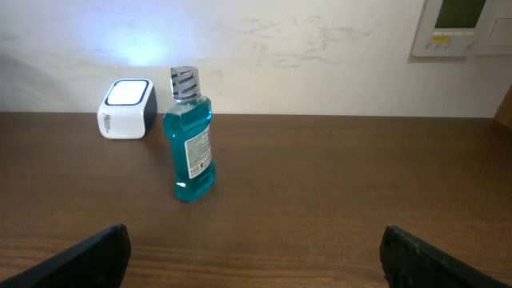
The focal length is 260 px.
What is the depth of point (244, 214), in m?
0.339
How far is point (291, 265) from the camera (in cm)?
27.4
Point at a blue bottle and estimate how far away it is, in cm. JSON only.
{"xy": [187, 118], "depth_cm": 30.1}
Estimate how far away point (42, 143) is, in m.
0.505
